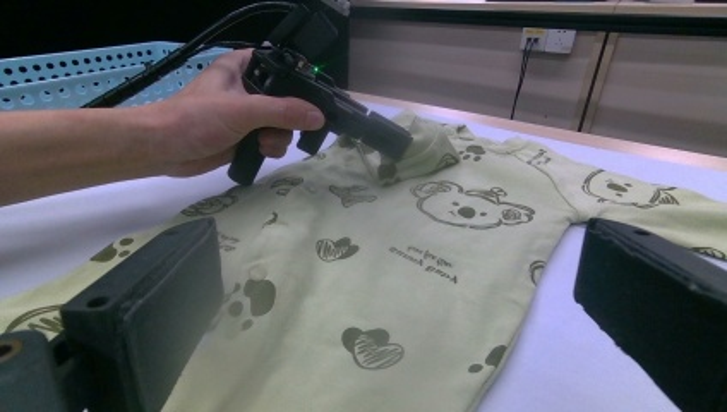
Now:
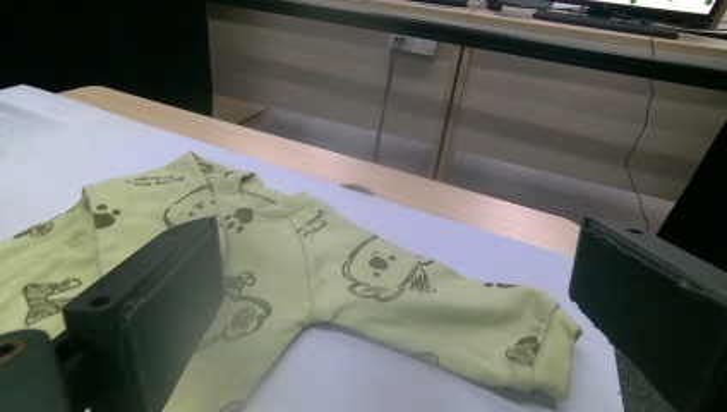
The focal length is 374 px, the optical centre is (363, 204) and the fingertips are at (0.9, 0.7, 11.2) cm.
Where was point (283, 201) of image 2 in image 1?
[502, 143]
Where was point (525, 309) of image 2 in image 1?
out of view
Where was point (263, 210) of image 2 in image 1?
[490, 147]
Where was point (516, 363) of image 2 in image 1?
out of view
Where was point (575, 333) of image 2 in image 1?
out of view
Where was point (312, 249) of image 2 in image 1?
[552, 173]
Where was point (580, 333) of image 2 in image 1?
out of view
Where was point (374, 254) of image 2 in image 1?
[609, 182]
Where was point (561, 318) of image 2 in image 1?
out of view
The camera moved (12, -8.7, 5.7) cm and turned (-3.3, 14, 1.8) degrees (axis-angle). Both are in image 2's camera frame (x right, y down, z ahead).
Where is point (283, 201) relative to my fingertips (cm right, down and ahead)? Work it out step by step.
Same point in image 1: (502, 143)
Lens distortion: small
With the camera's turn undone = (502, 143) rotated by (3.3, -14, -1.8) degrees = (404, 122)
Disparity in x = 404 - 283 = 121 px
Pixels from centre = 404 - 363 = 41 px
Depth = (focal length × move right - pixels from centre × move ahead) / disparity = (374 × 12 - 41 × 5.7) / 121 = (4488 - 233.7) / 121 = 4254.3 / 121 = 35.2 cm
Right of the camera = (x - centre x) × depth / focal length = (283 - 363) × 35.2 / 374 = -7.5 cm
Down from the camera = (y - centre y) × depth / focal length = (201 - 204) × 35.2 / 374 = -0.3 cm
Offset = (right, down, depth) - fingertips = (-7.5, -0.3, 35.2) - (0.9, 0.7, 11.2) = (-8.4, -1.0, 24.0) cm
Between the fingers? no
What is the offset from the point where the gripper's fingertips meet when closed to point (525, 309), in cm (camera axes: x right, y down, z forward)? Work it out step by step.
Same point in image 1: out of view, so can't triangulate
Estimated depth ≈ 25.8 cm
Right of the camera = (x - centre x) × depth / focal length = (525 - 363) × 25.8 / 374 = 11.2 cm
Down from the camera = (y - centre y) × depth / focal length = (309 - 204) × 25.8 / 374 = 7.2 cm
Offset = (right, down, depth) - fingertips = (11.2, 7.2, 25.8) - (0.9, 0.7, 11.2) = (10.3, 6.5, 14.6) cm
Between the fingers? no
